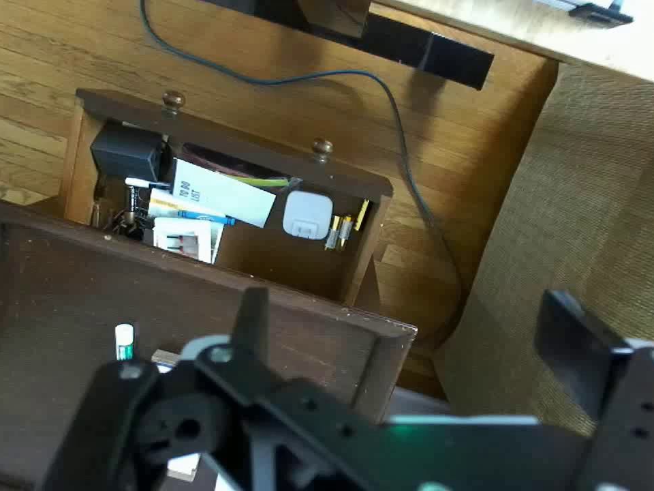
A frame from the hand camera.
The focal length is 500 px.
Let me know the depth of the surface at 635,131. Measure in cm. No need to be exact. The depth is 74 centimetres.
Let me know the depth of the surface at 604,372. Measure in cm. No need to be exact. The depth is 13 centimetres.
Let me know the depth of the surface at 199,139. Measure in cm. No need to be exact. The depth is 55 centimetres.
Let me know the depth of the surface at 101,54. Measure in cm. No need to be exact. The depth is 114 centimetres.
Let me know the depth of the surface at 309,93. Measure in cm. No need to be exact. The depth is 114 centimetres.
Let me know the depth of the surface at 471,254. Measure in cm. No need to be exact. The depth is 123 centimetres.
